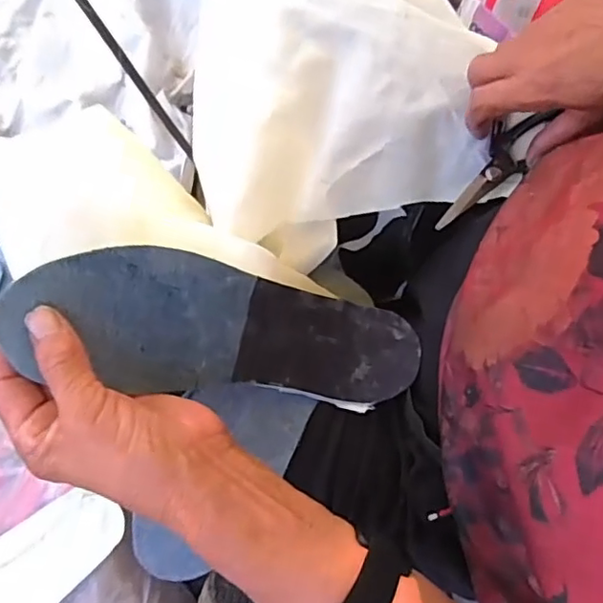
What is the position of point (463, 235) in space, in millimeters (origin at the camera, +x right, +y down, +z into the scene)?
(124, -50, 445)

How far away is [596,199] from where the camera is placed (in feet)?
0.91

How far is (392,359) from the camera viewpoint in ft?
1.34

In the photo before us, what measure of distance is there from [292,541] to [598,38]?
0.34 meters

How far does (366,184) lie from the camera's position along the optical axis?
446mm

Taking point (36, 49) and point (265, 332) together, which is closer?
point (265, 332)

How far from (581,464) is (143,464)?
0.615 feet

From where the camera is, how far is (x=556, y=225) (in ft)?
0.97

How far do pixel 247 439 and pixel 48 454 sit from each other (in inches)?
5.24

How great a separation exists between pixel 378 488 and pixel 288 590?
6.04 inches

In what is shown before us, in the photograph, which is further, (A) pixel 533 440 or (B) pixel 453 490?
(B) pixel 453 490

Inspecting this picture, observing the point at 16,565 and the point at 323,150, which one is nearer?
the point at 323,150

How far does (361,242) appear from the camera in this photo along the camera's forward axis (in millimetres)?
529

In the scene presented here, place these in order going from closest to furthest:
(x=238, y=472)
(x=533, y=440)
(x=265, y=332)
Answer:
(x=533, y=440), (x=238, y=472), (x=265, y=332)

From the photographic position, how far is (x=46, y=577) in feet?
2.37

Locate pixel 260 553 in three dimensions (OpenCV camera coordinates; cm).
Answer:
(-1.9, 11.8, 27.5)

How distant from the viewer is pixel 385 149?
0.44 m

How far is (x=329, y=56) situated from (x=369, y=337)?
207 mm

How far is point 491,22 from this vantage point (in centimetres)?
66.4

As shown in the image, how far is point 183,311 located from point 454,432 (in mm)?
174

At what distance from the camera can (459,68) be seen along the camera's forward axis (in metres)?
0.46

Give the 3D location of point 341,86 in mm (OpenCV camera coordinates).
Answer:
(30, -156, 439)

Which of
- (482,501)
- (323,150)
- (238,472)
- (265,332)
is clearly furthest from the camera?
(323,150)
